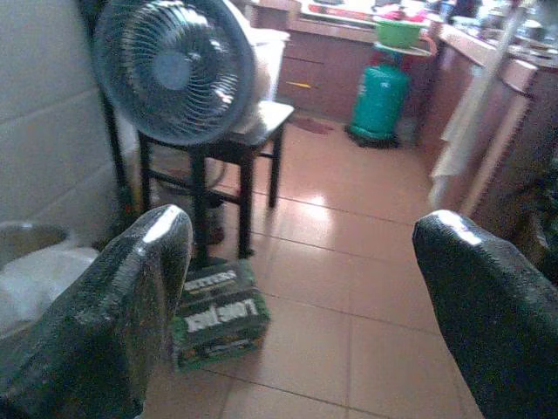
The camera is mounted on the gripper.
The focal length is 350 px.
Depth-wise, the green box near (218, 313) exceeds the spot at pixel (425, 254) by 72.5 cm.
Given the spot at pixel (555, 154) and the spot at pixel (187, 332), the farther one from the lens is the spot at pixel (555, 154).
From the viewpoint of this photo, the spot at pixel (282, 43) is 106.6 cm away.
A straight line from the fan near (170, 70) to the green box near (218, 313) would be 53.5 cm long.
Comparing the fan near (170, 70) with the spot at pixel (515, 19), the object at greater depth is the spot at pixel (515, 19).
The spot at pixel (501, 122) has a depth from the camera of 106.8 cm.
